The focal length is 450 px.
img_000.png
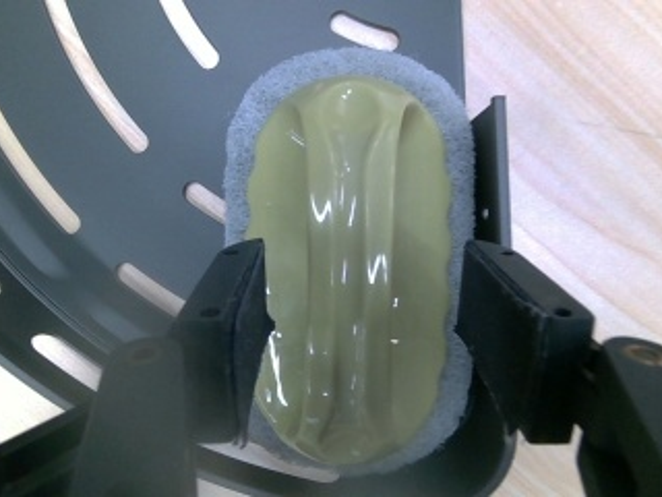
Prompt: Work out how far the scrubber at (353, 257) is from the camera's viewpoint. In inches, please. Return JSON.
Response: {"answer_in": 4.0}

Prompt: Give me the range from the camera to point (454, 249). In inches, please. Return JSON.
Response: {"answer_in": 4.9}

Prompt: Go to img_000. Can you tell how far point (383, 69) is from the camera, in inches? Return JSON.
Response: {"answer_in": 5.2}

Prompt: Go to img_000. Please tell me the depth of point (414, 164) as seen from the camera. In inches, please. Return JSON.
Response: {"answer_in": 4.4}

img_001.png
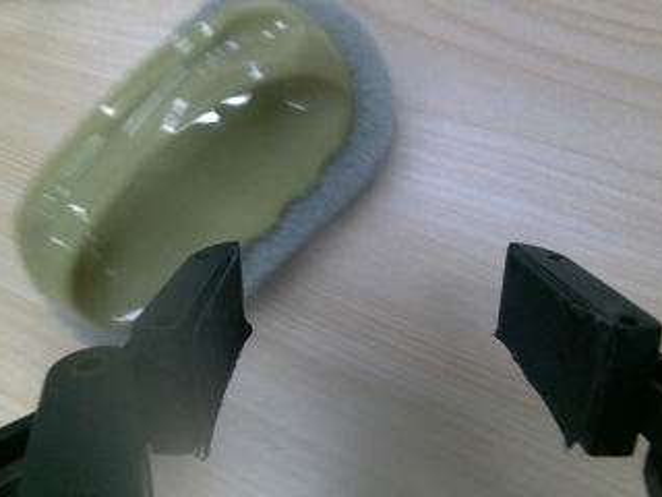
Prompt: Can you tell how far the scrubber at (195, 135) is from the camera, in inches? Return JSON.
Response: {"answer_in": 4.9}

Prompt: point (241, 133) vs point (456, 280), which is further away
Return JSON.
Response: {"answer": "point (456, 280)"}

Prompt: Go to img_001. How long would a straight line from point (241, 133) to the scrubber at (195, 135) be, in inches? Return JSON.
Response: {"answer_in": 0.5}

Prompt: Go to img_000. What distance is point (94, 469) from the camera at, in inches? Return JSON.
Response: {"answer_in": 1.9}

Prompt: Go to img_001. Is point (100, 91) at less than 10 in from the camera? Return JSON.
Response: {"answer": true}

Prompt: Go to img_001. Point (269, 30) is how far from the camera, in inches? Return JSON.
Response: {"answer_in": 4.8}

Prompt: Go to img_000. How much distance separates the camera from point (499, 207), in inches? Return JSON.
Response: {"answer_in": 4.2}

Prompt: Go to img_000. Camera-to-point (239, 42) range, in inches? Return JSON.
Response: {"answer_in": 6.5}

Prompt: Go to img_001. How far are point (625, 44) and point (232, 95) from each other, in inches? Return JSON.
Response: {"answer_in": 4.9}

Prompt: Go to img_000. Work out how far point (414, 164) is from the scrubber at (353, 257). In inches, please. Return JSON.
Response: {"answer_in": 1.2}

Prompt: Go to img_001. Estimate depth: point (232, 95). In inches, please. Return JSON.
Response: {"answer_in": 4.8}

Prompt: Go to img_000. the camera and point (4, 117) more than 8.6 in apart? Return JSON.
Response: {"answer": false}

